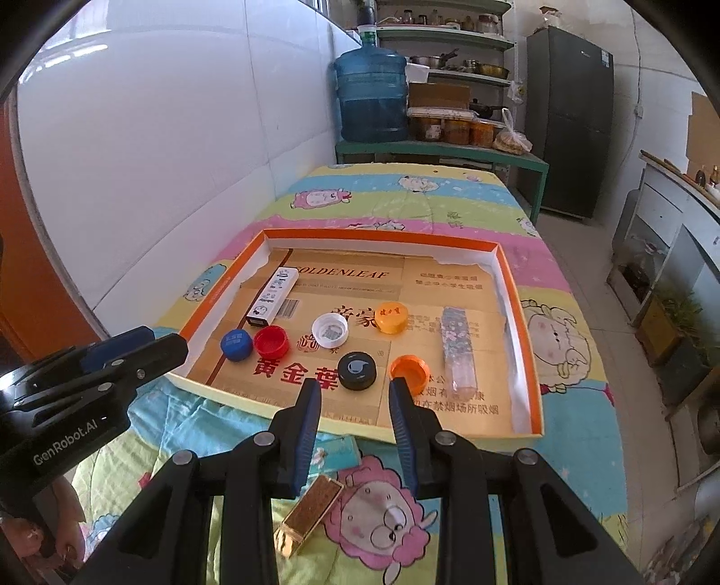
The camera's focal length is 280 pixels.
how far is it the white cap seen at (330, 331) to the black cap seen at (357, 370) 5.1 cm.
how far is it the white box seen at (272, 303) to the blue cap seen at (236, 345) 5.8 cm.
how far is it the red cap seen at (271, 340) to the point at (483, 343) 19.1 cm.
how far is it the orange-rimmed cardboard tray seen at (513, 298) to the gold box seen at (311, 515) 24.2 cm.
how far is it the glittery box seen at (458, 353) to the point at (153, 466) 27.2 cm.
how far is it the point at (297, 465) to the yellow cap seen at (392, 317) 18.0 cm.
